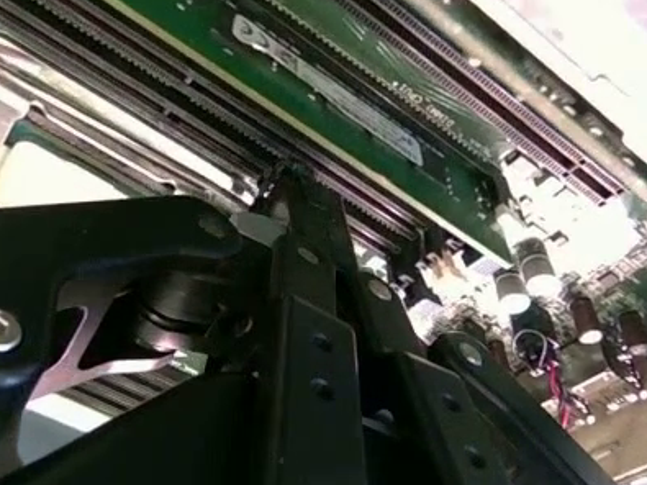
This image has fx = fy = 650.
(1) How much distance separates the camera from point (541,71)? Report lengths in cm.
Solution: 7.1 cm
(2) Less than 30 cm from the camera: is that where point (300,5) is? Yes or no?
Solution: Yes
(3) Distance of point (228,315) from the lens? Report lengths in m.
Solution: 0.112 m
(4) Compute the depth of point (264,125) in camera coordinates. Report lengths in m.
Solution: 0.151 m
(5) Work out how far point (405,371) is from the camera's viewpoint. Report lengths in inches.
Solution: 3.9 in
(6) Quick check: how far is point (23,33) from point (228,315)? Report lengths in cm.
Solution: 7.9 cm
